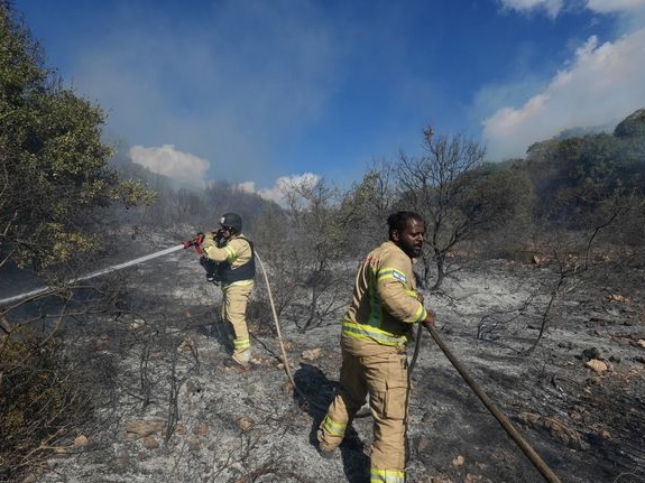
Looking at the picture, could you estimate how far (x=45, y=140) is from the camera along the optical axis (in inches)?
306

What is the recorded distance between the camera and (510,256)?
14340 millimetres

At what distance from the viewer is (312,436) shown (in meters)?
3.44

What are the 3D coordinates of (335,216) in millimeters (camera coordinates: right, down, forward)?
(283, -630, 9362)

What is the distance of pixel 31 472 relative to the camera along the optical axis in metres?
2.60

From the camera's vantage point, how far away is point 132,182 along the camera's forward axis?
31.2 feet

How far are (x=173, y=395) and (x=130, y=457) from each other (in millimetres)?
820

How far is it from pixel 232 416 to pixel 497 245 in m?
13.1

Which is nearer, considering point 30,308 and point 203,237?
point 203,237

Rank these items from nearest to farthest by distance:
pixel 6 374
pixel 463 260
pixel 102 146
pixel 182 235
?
1. pixel 6 374
2. pixel 102 146
3. pixel 463 260
4. pixel 182 235

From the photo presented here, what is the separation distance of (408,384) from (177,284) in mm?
8442

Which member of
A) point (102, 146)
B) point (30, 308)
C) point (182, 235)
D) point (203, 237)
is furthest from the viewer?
point (182, 235)

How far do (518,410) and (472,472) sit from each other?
147 cm

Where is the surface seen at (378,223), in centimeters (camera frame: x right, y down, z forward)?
(163, -55, 1134)

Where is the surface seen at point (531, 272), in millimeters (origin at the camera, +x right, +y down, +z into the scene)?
(6548, 1006, 12454)

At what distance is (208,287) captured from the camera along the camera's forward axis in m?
9.68

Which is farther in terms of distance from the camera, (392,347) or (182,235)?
(182,235)

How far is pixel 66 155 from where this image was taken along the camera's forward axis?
25.6ft

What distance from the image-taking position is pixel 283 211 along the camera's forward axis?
10.9 metres

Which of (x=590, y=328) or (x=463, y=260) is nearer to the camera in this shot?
(x=590, y=328)

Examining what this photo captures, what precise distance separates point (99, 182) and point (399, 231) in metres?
8.68

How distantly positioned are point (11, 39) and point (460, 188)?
11.6 metres

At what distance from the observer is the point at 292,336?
612 cm
